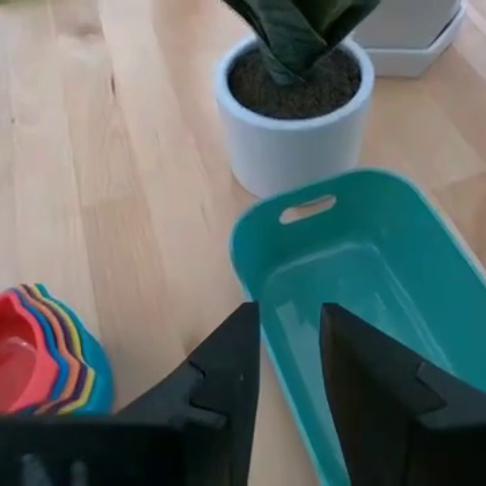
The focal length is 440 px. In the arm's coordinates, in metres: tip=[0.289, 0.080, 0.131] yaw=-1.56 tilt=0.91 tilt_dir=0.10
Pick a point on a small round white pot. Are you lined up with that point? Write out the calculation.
Small round white pot: at (288, 153)
Going straight down, the gripper lands at: (300, 410)
Offset right in the picture ≈ 0.001 m
Offset up in the picture ≈ 0.133 m
Picture right, in the arm's axes = (cos(yaw), sin(yaw)) = (cos(-1.56), sin(-1.56)) = (0.011, -1.000)
Picture up, in the arm's axes = (-sin(yaw), cos(yaw)) = (1.000, 0.011)
Move = offset right × picture right + offset up × picture up = 0.001 × (0.011, -1.000) + 0.133 × (1.000, 0.011) = (0.133, 0.000) m
New position = tip + move = (0.289, 0.080) + (0.133, 0.000) = (0.422, 0.080) m
Distance to move = √(0.133² + 0.000²) = 0.133 m
Lined up (within 0.02 m)? 0.133 ≥ 0.02, so no
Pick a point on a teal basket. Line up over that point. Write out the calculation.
Teal basket: at (371, 255)
Going straight down, the gripper lands at: (300, 410)
Offset right in the picture ≈ 0.049 m
Offset up in the picture ≈ 0.090 m
Picture right, in the arm's axes = (cos(yaw), sin(yaw)) = (cos(-1.56), sin(-1.56)) = (0.011, -1.000)
Picture up, in the arm's axes = (-sin(yaw), cos(yaw)) = (1.000, 0.011)
Move = offset right × picture right + offset up × picture up = 0.049 × (0.011, -1.000) + 0.090 × (1.000, 0.011) = (0.091, -0.048) m
New position = tip + move = (0.289, 0.080) + (0.091, -0.048) = (0.380, 0.032) m
Distance to move = √(0.091² + (-0.048)²) = 0.103 m
Lined up before the move (within 0.02 m)? 0.103 ≥ 0.02, so no
